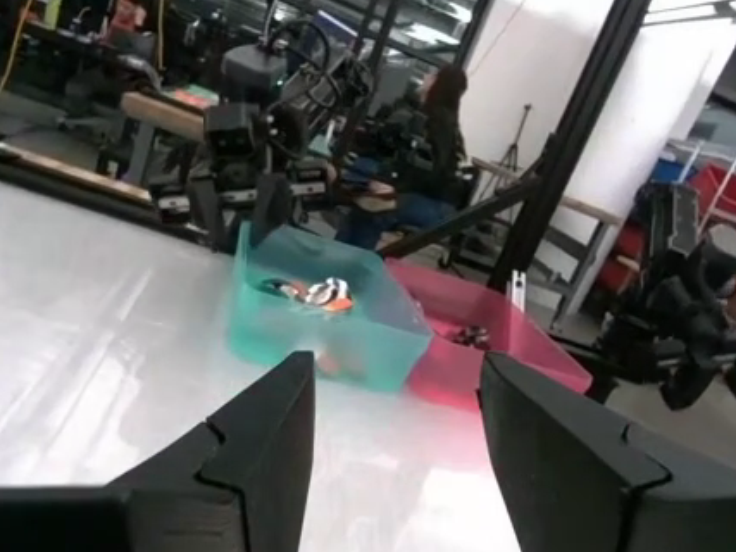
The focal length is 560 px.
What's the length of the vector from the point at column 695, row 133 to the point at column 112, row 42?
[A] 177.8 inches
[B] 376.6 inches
A
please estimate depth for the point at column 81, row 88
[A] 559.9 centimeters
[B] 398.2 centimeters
B
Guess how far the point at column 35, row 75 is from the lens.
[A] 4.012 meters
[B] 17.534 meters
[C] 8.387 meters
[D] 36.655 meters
A
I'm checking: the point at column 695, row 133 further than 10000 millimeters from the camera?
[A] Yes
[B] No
B
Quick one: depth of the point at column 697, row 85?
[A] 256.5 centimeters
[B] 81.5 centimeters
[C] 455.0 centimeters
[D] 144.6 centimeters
C
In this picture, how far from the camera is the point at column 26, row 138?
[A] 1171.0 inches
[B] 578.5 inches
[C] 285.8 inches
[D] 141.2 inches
D
